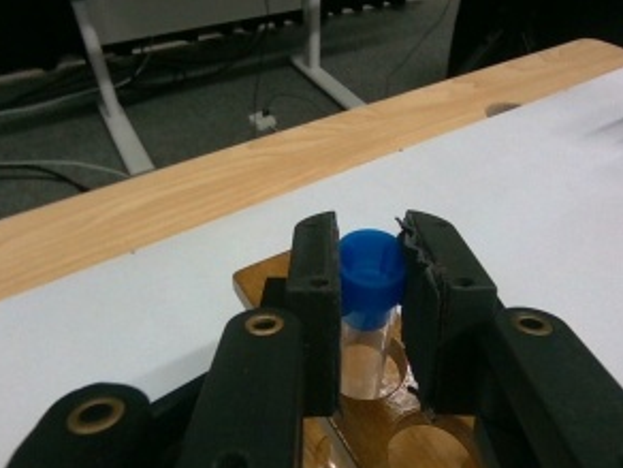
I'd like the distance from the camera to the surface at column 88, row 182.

52.3 in.

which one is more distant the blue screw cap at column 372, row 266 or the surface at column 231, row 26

The surface at column 231, row 26.

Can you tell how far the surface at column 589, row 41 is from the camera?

22.0 in.

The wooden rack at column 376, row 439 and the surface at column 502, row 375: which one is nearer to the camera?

The surface at column 502, row 375.

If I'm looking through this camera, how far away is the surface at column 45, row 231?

12.1 in.

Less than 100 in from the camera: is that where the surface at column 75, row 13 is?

Yep.

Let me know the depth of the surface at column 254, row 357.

2.5 in.

